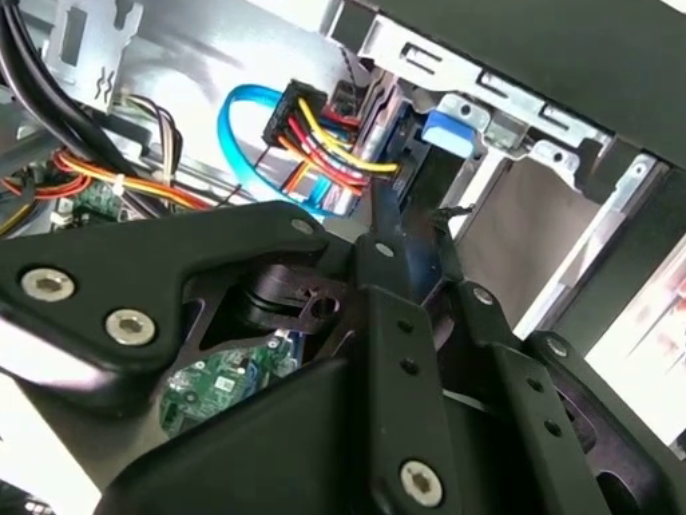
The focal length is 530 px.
Please report the distance between the lens and the spot at pixel x=589, y=388. In centimetres, please. Leave out the unit.
Answer: 10.8
Please report the distance between the lens and the spot at pixel x=683, y=480. In centimetres, please. Leave out the unit.
Answer: 9.0
Please report the distance between the lens and the spot at pixel x=8, y=126. In centimetres, please. Leave out the unit.
Answer: 25.2
Please report the distance between the lens and the spot at pixel x=613, y=466. In centimetres, please. Leave out the unit.
Answer: 10.0
Please report the distance between the lens and the spot at pixel x=474, y=139. In centimetres, please. Leave out the unit.
Answer: 17.3
